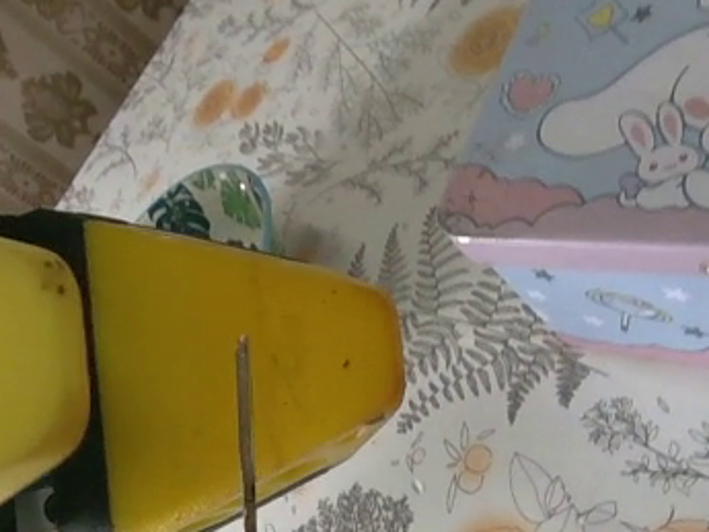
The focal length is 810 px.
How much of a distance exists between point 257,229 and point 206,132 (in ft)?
0.551

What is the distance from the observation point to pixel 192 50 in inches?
24.37

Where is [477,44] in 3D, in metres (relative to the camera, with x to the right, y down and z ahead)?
(0.057, -0.104, 0.404)

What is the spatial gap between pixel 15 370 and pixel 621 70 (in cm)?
20.7

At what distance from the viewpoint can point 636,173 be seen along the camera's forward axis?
8.26 inches

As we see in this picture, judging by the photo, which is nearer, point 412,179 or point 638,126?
point 638,126

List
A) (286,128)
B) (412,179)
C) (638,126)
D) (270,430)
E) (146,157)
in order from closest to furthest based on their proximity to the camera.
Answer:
(270,430), (638,126), (412,179), (286,128), (146,157)

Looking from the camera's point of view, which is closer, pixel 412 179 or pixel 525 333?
pixel 525 333

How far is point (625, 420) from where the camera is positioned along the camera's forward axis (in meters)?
0.258

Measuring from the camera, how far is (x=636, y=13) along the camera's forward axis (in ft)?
0.784

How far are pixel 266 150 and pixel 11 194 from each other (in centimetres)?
33.2

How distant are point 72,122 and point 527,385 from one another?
0.556 m

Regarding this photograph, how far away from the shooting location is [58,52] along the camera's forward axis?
693mm

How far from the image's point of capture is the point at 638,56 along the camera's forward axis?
23.0 centimetres

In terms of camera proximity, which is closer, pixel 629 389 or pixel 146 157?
pixel 629 389

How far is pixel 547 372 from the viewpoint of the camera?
28.3cm

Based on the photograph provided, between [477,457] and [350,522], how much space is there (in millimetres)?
56

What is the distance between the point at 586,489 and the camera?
25.2cm

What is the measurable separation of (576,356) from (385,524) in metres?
0.089

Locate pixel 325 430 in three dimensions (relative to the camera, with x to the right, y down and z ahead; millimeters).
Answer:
(-4, 21, 102)

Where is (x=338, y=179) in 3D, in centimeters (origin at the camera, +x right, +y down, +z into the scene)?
(-0.9, -4.3, 41.6)

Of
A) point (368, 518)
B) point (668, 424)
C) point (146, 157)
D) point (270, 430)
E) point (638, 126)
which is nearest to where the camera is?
point (270, 430)

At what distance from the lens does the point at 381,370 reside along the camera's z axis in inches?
4.00
